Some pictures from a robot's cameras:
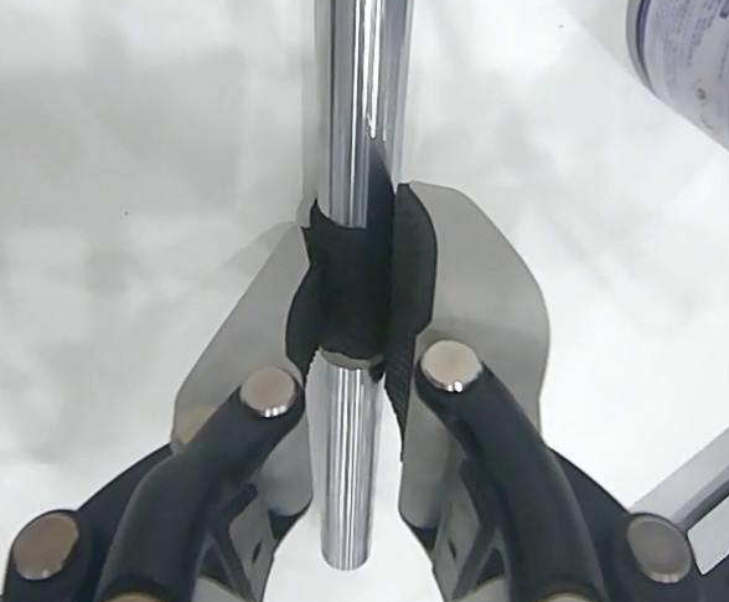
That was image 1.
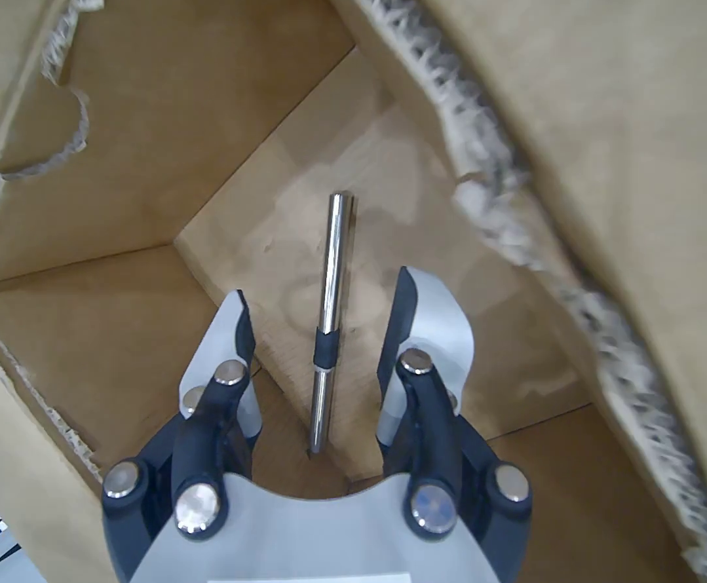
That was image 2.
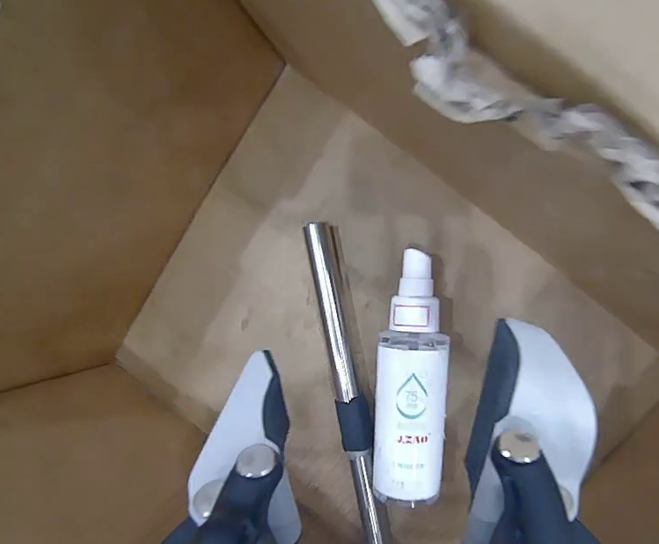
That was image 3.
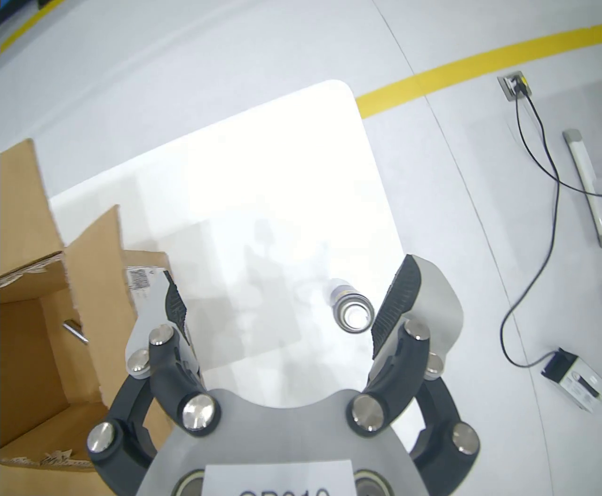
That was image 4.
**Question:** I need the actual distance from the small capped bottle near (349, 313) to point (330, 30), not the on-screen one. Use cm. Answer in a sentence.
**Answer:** Measured point to point, the small capped bottle near (349, 313) and point (330, 30) are 126.6cm apart.

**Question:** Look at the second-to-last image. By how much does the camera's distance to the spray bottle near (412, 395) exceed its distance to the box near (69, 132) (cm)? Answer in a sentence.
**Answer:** With the box near (69, 132) set to zero depth, the spray bottle near (412, 395) sits at 3.1cm.

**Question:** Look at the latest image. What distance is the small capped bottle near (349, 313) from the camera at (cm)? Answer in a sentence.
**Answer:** Looking through the camera, the small capped bottle near (349, 313) is about 23.4cm away.

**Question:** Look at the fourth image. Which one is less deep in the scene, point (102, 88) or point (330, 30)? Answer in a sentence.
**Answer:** Point (102, 88) and point (330, 30) differ in depth, and the closer of them is point (330, 30).

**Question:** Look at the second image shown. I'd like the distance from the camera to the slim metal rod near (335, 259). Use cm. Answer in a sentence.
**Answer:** The slim metal rod near (335, 259) has a depth from the camera of 23.0cm.

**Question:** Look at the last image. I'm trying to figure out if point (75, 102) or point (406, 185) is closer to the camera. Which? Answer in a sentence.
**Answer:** Looking at point (75, 102) and point (406, 185), what sits nearer the lens is point (406, 185).

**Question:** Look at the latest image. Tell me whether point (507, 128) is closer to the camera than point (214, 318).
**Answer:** Nope.

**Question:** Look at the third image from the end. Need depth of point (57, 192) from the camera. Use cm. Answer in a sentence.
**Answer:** The z-distance from the camera to point (57, 192) is 13.4cm.

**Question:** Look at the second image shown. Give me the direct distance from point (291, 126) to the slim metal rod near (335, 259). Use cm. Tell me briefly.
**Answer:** Straight-line distance, point (291, 126) to the slim metal rod near (335, 259): 10.2cm.

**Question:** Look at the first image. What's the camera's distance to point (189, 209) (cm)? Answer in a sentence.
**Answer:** Point (189, 209) is at a depth of 12.9cm.

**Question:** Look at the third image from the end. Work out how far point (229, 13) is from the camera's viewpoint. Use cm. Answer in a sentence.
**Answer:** Measured from the camera, point (229, 13) is 11.1cm away.

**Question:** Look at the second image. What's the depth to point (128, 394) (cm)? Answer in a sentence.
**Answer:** The depth of point (128, 394) is 19.1cm.

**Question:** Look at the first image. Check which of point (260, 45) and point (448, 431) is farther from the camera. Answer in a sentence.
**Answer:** From the camera's viewpoint, the farther of point (260, 45) and point (448, 431) is point (260, 45).

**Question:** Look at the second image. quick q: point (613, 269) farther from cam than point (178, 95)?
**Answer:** Nope.

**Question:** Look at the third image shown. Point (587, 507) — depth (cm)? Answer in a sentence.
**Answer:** Point (587, 507) has a depth from the camera of 20.5cm.

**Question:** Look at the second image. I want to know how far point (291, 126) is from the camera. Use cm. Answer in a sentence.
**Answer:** The z-distance from the camera to point (291, 126) is 21.8cm.

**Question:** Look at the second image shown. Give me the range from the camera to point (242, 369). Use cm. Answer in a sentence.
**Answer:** The distance between the lens and point (242, 369) is 8.8cm.

